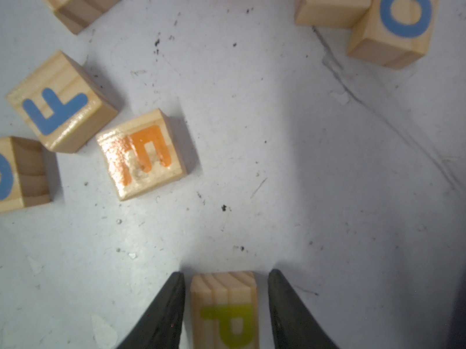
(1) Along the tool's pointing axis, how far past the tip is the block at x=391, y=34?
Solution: 4.3 centimeters
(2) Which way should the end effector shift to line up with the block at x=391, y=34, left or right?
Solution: right
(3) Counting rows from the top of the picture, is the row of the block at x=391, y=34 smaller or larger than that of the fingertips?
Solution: smaller
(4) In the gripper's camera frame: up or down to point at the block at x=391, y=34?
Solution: up
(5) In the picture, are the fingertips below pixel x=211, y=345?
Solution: no
